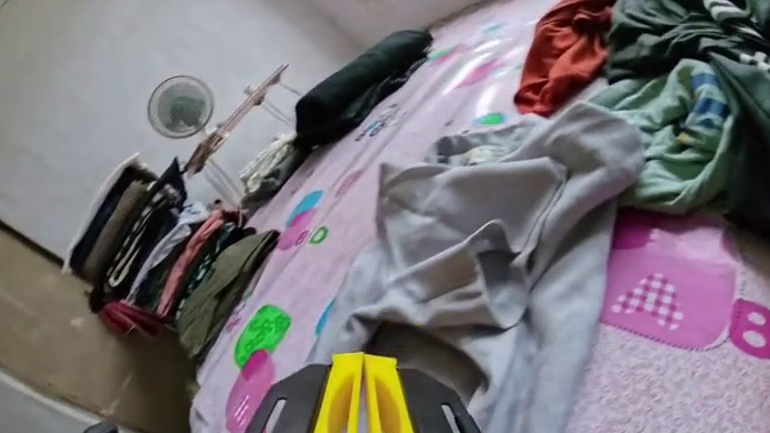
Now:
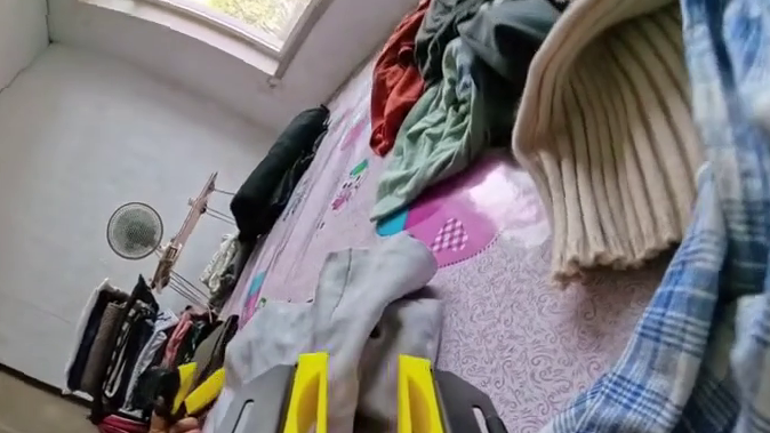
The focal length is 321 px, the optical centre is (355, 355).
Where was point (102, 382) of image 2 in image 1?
[108, 267]
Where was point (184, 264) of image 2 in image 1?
[225, 154]
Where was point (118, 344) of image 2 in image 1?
[134, 229]
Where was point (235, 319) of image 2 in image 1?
[275, 236]
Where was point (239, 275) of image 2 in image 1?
[284, 183]
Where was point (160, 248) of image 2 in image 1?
[203, 132]
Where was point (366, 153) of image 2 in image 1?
[499, 106]
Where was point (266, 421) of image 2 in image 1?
moved
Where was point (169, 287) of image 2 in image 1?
[202, 174]
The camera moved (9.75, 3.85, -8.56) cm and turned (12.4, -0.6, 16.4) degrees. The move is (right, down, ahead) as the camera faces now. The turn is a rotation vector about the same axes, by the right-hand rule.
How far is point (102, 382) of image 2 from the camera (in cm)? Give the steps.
Same point in image 1: (108, 267)
Lens distortion: too large to triangulate
Estimated depth: about 82.1 cm
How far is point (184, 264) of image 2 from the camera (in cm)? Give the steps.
Same point in image 1: (225, 154)
Lens distortion: too large to triangulate
Estimated depth: about 164.4 cm
